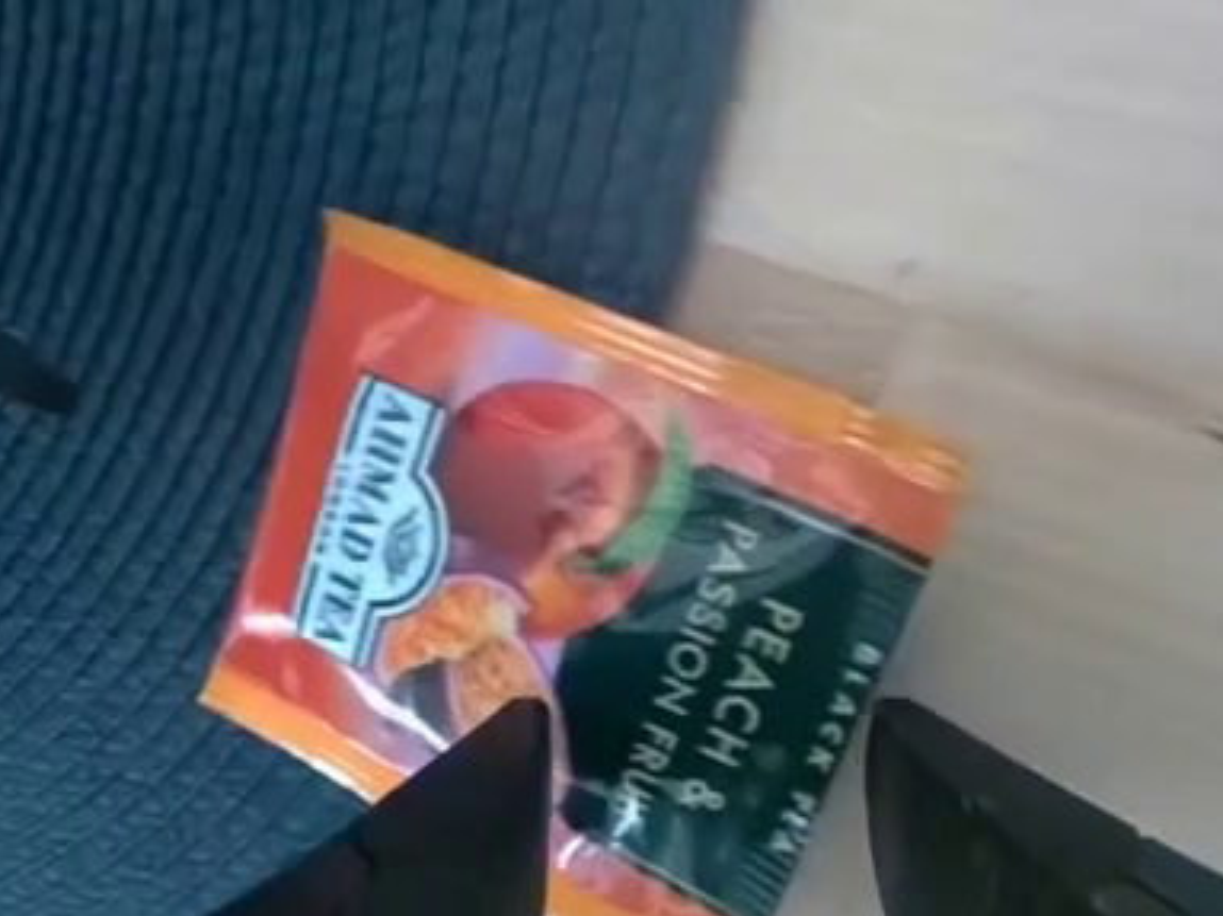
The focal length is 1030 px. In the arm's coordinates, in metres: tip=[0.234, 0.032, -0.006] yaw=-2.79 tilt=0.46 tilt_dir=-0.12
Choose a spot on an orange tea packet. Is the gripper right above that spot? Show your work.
Orange tea packet: at (605, 525)
Going straight down, the gripper lands at: (728, 749)
Offset right in the image ≈ -0.010 m
Offset up in the image ≈ 0.024 m
Image right, in the arm's axes = (cos(yaw), sin(yaw)) = (cos(-2.79), sin(-2.79)) = (-0.939, -0.344)
Image up, in the arm's axes = (-sin(yaw), cos(yaw)) = (0.344, -0.939)
Move = offset right × image right + offset up × image up = -0.010 × (-0.939, -0.344) + 0.024 × (0.344, -0.939) = (0.018, -0.019) m
Target = tip + move = (0.234, 0.032) + (0.018, -0.019) = (0.252, 0.013) m
Length of the move = √(0.018² + (-0.019)²) = 0.026 m
Lined up (within 0.02 m)? 0.026 ≥ 0.02, so no
